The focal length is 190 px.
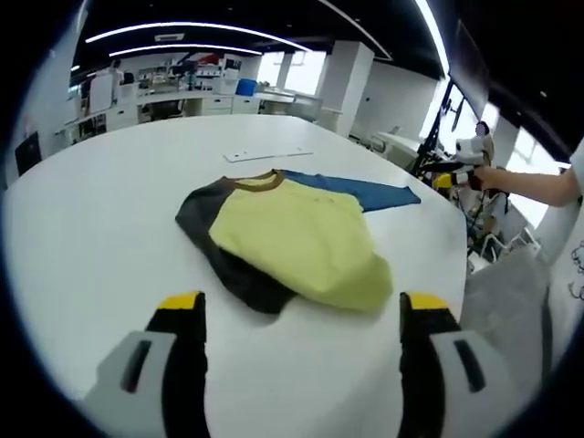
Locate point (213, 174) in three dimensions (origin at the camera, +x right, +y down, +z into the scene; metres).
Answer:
(-0.186, -0.084, 0.374)

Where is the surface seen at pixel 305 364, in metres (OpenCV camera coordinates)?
(0.004, 0.146, 0.146)

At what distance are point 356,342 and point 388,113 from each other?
550.8cm

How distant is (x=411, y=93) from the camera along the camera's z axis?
12.004 feet

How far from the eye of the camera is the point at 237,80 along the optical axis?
1.989m

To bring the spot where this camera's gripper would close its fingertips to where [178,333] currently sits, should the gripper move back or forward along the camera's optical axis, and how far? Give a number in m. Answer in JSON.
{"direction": "back", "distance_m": 0.064}

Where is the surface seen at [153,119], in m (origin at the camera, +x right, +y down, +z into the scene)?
(-2.258, -1.466, 2.041)

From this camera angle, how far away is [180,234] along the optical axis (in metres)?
0.233

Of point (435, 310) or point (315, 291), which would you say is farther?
point (315, 291)

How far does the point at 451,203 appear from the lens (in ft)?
2.187

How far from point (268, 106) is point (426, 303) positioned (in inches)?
139.34

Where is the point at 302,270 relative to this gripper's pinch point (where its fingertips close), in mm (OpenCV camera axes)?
(5, 11, 80)

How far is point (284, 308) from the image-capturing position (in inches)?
7.60

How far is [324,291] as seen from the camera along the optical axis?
0.186 m

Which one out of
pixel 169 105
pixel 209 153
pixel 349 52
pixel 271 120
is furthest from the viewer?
pixel 349 52

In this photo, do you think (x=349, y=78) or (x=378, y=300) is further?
(x=349, y=78)

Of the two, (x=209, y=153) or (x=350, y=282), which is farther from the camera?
(x=209, y=153)

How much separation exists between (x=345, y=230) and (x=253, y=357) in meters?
0.212

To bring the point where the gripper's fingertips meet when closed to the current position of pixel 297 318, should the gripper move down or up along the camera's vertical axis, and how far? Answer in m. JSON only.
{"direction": "down", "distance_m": 0.062}

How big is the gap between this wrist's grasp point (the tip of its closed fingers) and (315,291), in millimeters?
71

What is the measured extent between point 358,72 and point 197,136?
4.673 metres

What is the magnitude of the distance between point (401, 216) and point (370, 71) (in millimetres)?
5758

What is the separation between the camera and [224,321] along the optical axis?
16.3cm

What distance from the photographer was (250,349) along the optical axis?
148mm

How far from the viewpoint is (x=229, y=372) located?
0.400ft

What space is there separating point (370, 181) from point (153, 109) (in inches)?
125.52

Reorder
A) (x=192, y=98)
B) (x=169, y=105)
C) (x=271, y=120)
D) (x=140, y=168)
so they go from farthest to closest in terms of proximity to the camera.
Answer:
(x=169, y=105), (x=192, y=98), (x=271, y=120), (x=140, y=168)
